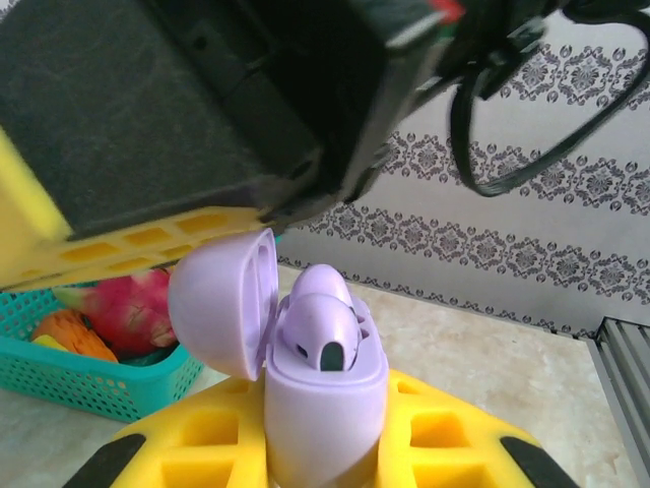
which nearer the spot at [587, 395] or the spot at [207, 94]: The spot at [207, 94]
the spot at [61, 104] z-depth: 3 in
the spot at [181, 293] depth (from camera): 3 in
